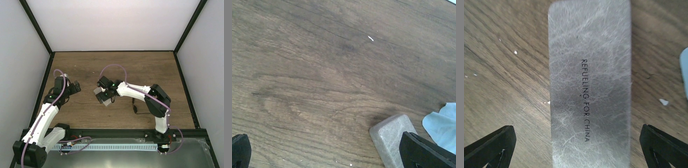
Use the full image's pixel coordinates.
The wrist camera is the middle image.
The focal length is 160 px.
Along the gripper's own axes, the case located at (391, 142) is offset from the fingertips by 4.0 inches right, 4.5 inches down and 4.6 inches forward.
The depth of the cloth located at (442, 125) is 13.0 inches.
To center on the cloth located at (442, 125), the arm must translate right.
